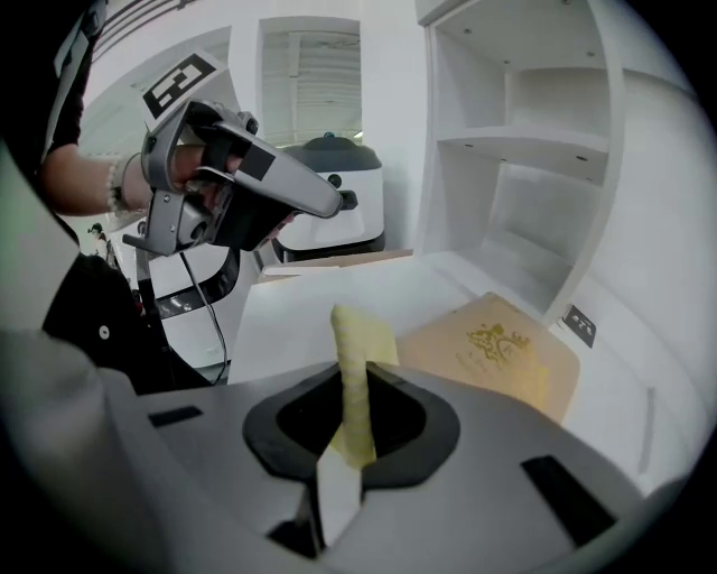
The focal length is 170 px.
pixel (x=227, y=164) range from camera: 8.0 centimetres
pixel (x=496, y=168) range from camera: 29.4 centimetres
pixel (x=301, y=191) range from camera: 10.0 centimetres
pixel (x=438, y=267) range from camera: 32.2 centimetres
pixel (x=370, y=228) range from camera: 72.0 centimetres
